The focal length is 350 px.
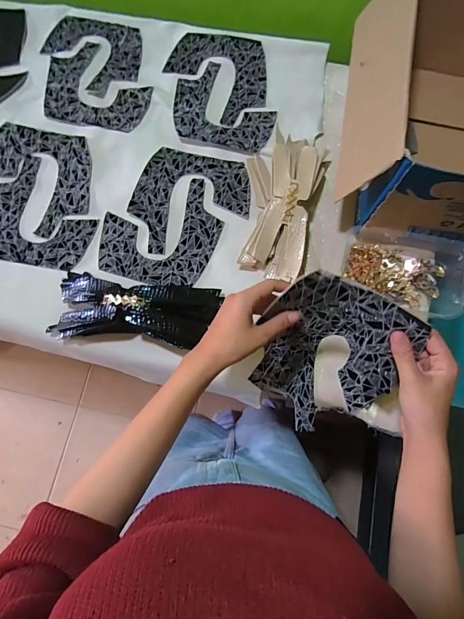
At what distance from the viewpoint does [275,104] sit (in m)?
0.621

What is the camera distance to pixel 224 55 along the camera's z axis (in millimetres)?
636

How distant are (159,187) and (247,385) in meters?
0.346

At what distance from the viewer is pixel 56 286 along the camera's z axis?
1.720ft

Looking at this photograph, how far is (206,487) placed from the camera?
0.316m

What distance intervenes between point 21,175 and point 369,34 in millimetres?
592

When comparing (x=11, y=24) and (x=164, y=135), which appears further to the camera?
(x=11, y=24)

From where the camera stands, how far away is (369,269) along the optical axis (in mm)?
517

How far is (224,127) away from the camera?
60.0 cm

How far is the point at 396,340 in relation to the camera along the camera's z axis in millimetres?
369

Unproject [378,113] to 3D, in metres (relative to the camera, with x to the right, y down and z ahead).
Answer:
(0.187, -0.249, 0.442)

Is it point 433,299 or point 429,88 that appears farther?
point 429,88

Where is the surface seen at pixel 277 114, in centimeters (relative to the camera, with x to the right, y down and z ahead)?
(8.1, -34.6, 61.7)

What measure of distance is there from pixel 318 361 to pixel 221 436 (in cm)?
29.3

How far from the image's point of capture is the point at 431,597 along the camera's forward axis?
0.993 ft

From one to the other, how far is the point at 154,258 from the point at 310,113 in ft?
1.247

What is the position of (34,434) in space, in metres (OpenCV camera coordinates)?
(-0.663, 0.420, 1.165)

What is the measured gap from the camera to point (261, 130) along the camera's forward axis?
23.77 inches

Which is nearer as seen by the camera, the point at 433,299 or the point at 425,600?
the point at 425,600

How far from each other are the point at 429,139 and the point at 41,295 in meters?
0.687

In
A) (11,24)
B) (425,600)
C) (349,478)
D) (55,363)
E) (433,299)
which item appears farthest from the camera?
(55,363)

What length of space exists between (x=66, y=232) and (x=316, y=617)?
1.879 ft

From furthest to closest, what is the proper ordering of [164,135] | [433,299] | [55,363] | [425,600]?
[55,363] → [164,135] → [433,299] → [425,600]
